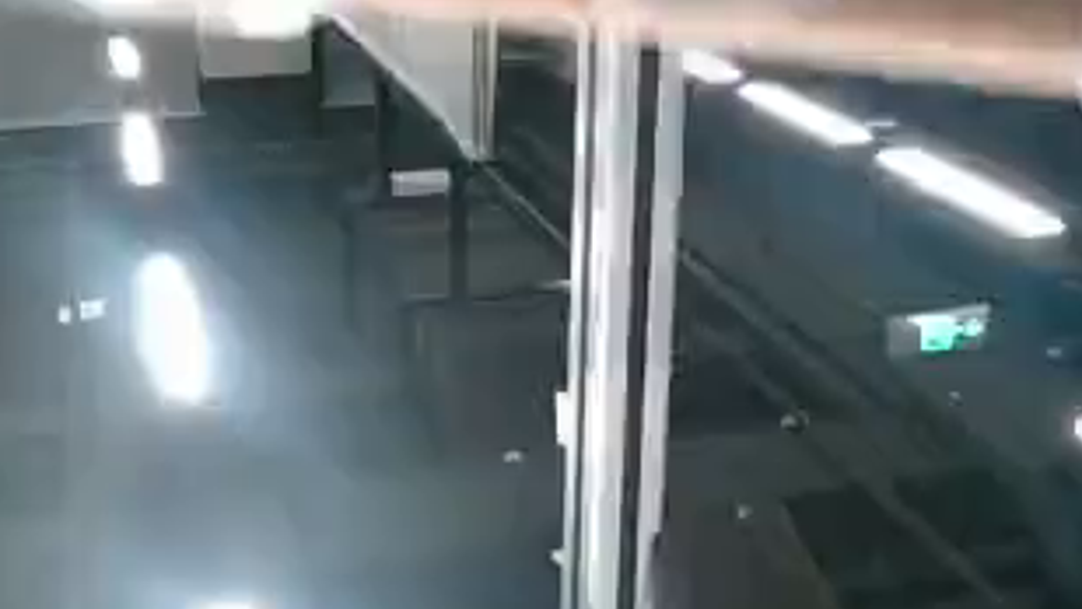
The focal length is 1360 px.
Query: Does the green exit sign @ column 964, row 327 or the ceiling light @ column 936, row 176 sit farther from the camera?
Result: the ceiling light
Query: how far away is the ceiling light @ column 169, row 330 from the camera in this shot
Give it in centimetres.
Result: 543.0 centimeters
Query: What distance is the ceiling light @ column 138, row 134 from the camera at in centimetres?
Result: 713.4 centimeters
